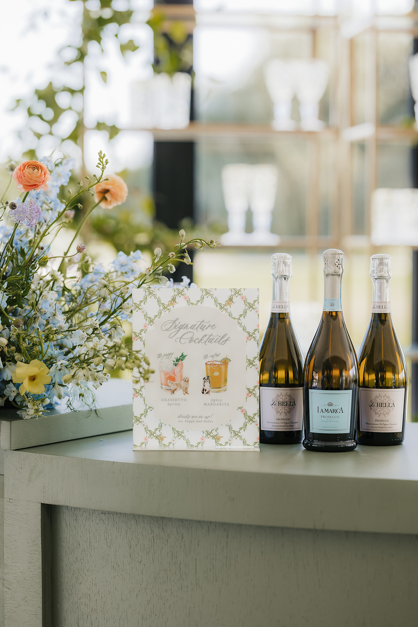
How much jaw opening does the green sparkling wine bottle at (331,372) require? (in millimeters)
It's about 83 mm across.

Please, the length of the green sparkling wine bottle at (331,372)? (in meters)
close to 0.316 m

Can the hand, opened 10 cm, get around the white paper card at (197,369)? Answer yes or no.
No

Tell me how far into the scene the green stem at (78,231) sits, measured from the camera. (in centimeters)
The depth is 155.8 cm.

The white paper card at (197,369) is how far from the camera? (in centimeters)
About 149.0 cm from the camera.

